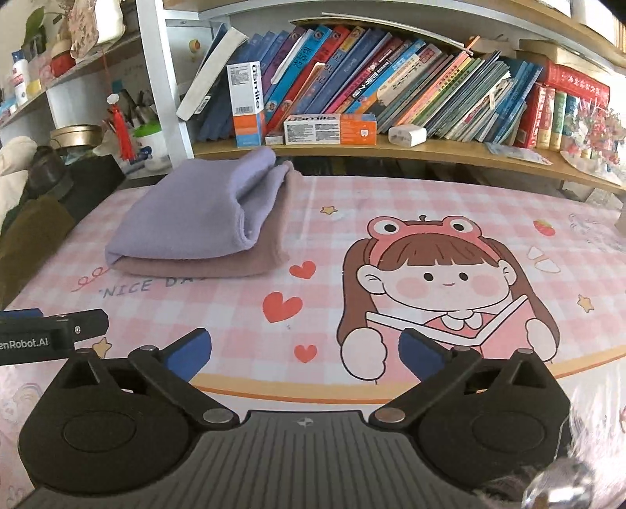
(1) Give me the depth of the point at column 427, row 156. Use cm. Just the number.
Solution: 41
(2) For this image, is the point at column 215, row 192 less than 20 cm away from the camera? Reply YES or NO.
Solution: NO
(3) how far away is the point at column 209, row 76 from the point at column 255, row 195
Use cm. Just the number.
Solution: 24
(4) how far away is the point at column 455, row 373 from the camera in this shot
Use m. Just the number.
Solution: 0.07
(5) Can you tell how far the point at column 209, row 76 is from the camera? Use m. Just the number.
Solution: 0.36
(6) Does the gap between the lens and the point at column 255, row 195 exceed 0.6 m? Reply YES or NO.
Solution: NO
